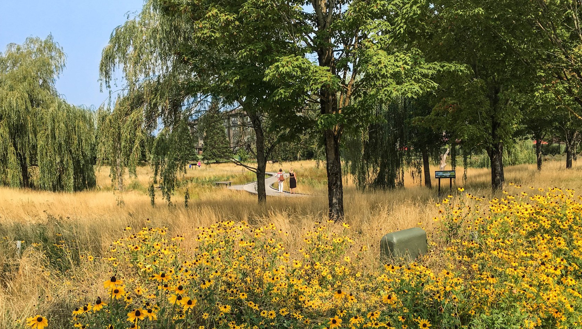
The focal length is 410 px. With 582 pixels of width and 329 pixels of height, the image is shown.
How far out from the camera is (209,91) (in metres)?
8.83

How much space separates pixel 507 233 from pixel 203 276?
13.6 feet

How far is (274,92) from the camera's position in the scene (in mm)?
7004

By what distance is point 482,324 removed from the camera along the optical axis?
339 centimetres

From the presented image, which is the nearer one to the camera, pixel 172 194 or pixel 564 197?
pixel 564 197

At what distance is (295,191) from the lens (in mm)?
23839

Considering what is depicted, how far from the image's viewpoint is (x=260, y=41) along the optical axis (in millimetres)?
7511

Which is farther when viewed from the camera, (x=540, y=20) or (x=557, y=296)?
(x=540, y=20)

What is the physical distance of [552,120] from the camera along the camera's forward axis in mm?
20128

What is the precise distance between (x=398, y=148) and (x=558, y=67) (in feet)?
26.5

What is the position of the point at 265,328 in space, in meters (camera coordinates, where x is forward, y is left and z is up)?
(3.62, 0.23, -1.46)

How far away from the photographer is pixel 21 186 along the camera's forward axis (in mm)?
18456

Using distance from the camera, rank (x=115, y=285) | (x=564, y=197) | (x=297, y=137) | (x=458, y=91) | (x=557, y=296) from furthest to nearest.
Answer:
(x=458, y=91), (x=297, y=137), (x=564, y=197), (x=557, y=296), (x=115, y=285)

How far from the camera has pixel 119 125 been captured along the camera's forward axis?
11.3m

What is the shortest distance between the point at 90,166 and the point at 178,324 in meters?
18.5

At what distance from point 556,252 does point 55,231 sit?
8.19m

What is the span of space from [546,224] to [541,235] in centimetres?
16

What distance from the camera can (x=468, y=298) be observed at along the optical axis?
371 centimetres

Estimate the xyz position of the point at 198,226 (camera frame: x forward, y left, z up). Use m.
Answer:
(7.13, 1.64, -1.10)

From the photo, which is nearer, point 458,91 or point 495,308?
point 495,308

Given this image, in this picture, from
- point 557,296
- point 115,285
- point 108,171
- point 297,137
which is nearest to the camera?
point 115,285

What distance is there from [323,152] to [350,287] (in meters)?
7.15

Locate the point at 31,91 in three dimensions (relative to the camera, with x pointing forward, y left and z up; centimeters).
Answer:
(1840, 1192, 335)
